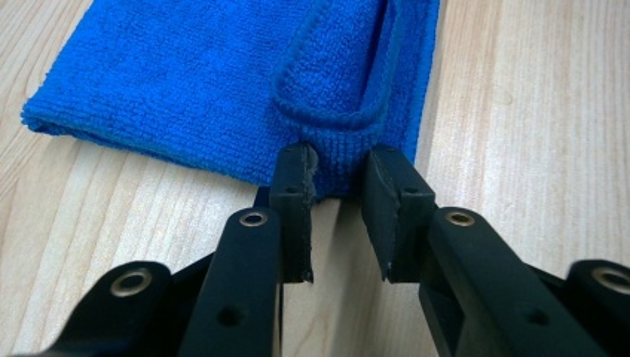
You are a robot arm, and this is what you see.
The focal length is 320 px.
Tell me the distance from the viewpoint to the cloth at (223, 82). No need to be exact. Answer: About 0.12 meters from the camera.
Is distance camera to the surface at (288, 316) smaller than 0.06 meters? Answer: No
Where along the depth axis is the surface at (342, 51), counting from the camera? No need to be exact. Answer: Looks like 0.10 meters.
The cloth at (223, 82) from the surface at (590, 133), distance? No need to be exact. Answer: That's roughly 0.13 meters.
Not the pixel distance, the real one: how far is the surface at (259, 103) from the surface at (288, 316)? No need to be exact. Answer: Roughly 0.07 meters.
